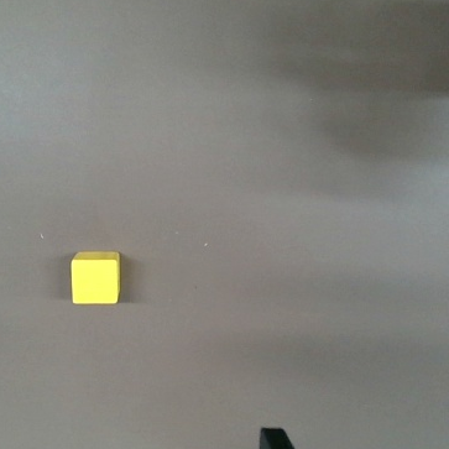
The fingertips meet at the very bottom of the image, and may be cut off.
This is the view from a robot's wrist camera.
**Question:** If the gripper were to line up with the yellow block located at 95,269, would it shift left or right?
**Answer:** Left.

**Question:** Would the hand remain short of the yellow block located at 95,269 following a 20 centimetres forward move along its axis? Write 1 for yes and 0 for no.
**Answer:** 1

